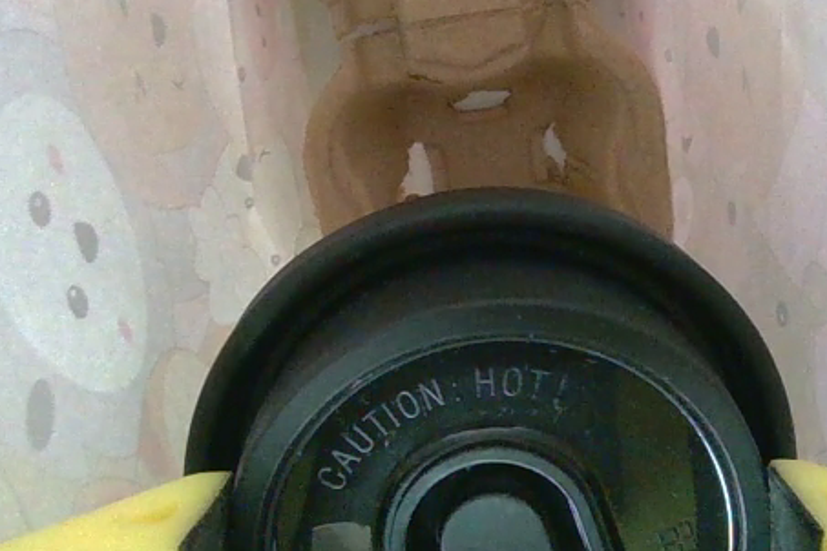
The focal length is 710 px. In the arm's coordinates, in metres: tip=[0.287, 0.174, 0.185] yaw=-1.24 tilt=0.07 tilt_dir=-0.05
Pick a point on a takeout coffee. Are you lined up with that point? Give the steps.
Takeout coffee: pixel (492, 427)
Where the gripper would land: (500, 505)
Gap right in the image ≈ 0.000 m
Gap up in the image ≈ 0.017 m
Image right, in the arm's axes = (cos(yaw), sin(yaw)) = (cos(-1.24), sin(-1.24)) = (0.325, -0.946)
Image up, in the arm's axes = (-sin(yaw), cos(yaw)) = (0.946, 0.325)
Move = gap right × image right + gap up × image up = 0.000 × (0.325, -0.946) + 0.017 × (0.946, 0.325) = (0.016, 0.006) m
Target = tip + move = (0.287, 0.174) + (0.016, 0.006) = (0.303, 0.180) m
Length of the move = √(0.016² + 0.006²) = 0.017 m
Lined up (within 0.02 m)? 0.017 < 0.02, so yes
